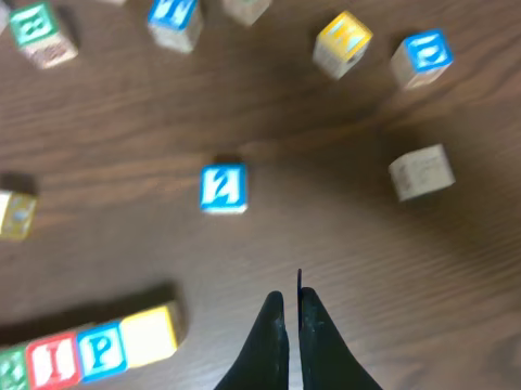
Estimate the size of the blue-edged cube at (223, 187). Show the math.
Real size ~ 3.4 cm
Endpoints: (223, 164), (223, 212)
Apparent size = 212 - 164 = 48 px
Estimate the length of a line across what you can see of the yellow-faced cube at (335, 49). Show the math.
Real size ~ 4.5 cm
Endpoints: (319, 66), (361, 24)
Apparent size = sqrt((361 - 319)**2 + (66 - 24)**2) = 59 px
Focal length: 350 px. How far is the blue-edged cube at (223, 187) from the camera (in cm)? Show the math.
Distance from the camera = focal length * real size / apparent size = 350 * 3.4 / 48 = 24.8 cm
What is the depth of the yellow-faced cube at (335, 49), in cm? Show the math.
Distance from the camera = focal length * real size / apparent size = 350 * 4.5 / 59 = 26.7 cm
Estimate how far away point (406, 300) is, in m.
0.266
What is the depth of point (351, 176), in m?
0.281
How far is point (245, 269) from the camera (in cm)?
26.5
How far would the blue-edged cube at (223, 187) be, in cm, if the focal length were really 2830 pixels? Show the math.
Distance from the camera = focal length * real size / apparent size = 2830 * 3.4 / 48 = 200.5 cm
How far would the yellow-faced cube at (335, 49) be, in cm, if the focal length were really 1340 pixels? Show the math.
Distance from the camera = focal length * real size / apparent size = 1340 * 4.5 / 59 = 102.2 cm
